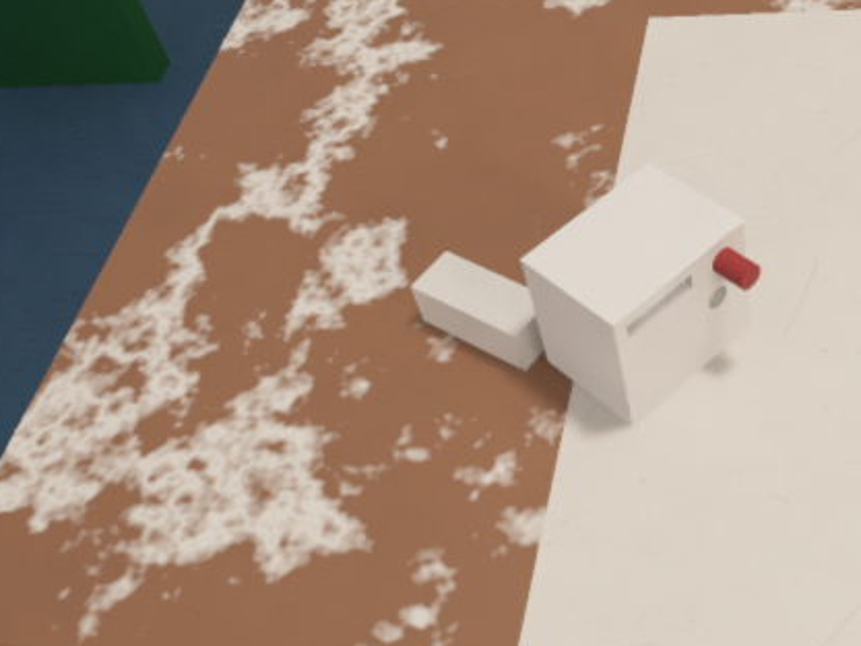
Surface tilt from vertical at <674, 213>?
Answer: 90°
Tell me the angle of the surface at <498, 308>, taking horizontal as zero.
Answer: 0°
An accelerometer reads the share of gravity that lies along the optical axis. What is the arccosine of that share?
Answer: 44°
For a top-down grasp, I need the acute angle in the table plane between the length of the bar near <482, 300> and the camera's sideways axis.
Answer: 41°
